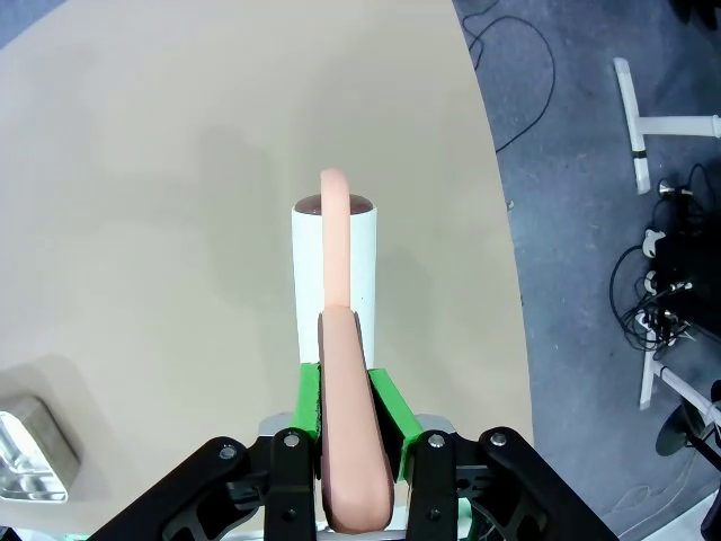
Of the spot at pixel (469, 198) and the spot at pixel (287, 521), nearest the camera position is the spot at pixel (287, 521).
The depth of the spot at pixel (678, 429) is 54.3 inches.
Taking depth into account, the spot at pixel (287, 521) and the spot at pixel (678, 429) are 81.6 inches apart.
The Euclidean distance from the spot at pixel (462, 72) to the spot at pixel (430, 369) measures 10.2 inches.
The estimated depth of the spot at pixel (430, 369) from the camera is 14.4 inches.
The spot at pixel (95, 319) is at a depth of 13.1 inches.
